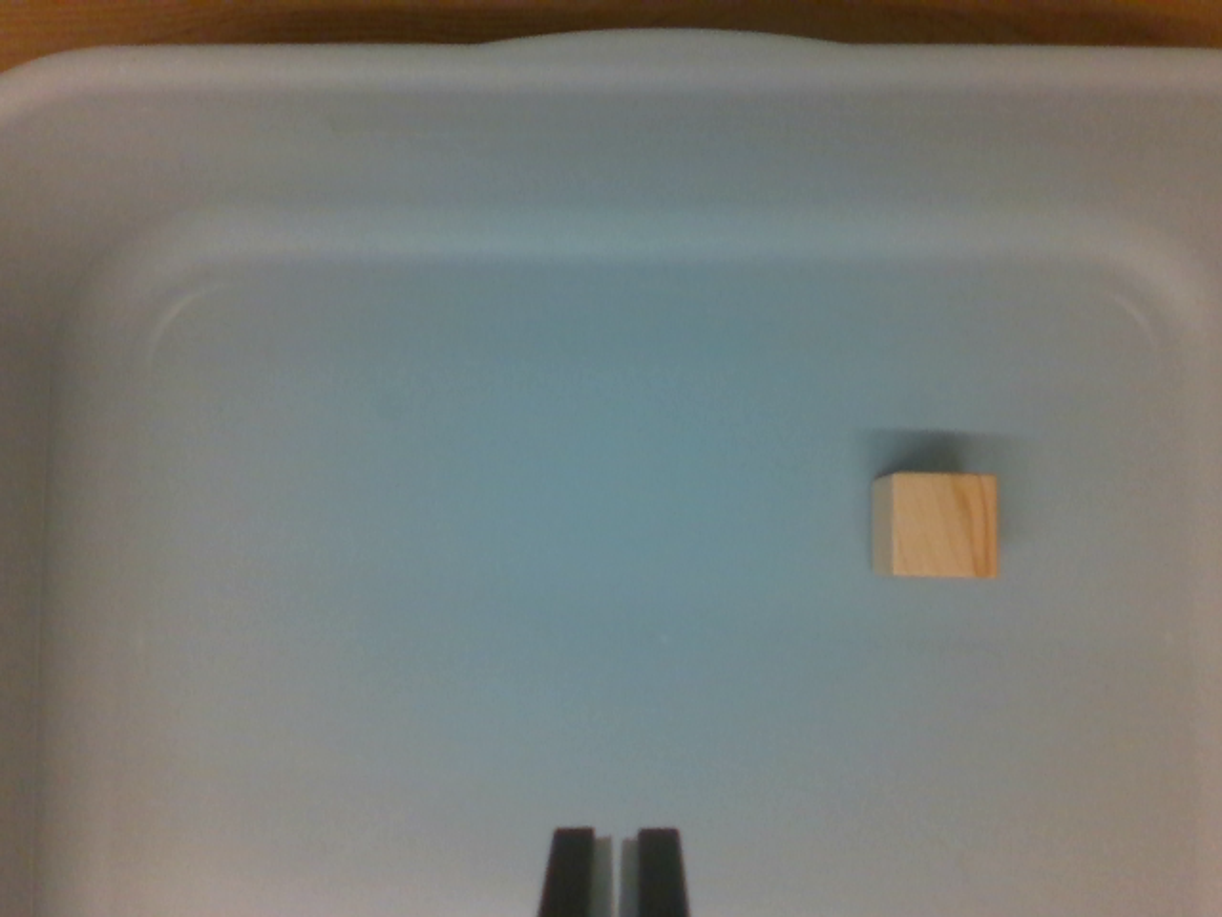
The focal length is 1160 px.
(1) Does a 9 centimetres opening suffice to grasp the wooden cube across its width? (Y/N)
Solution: Y
